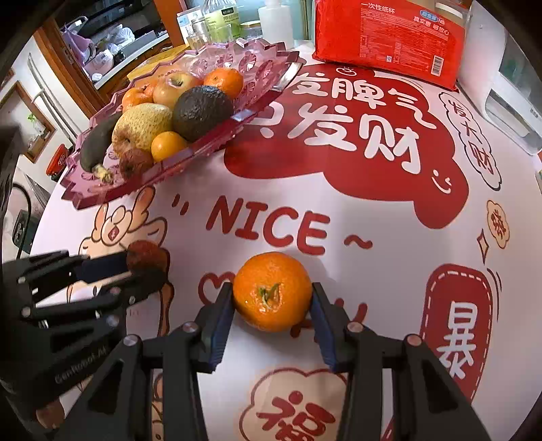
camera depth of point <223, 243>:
151mm.
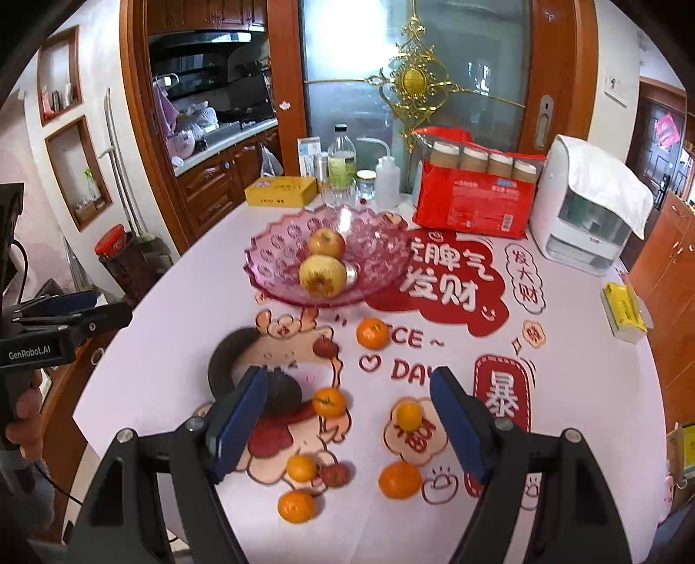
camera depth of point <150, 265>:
1248mm.
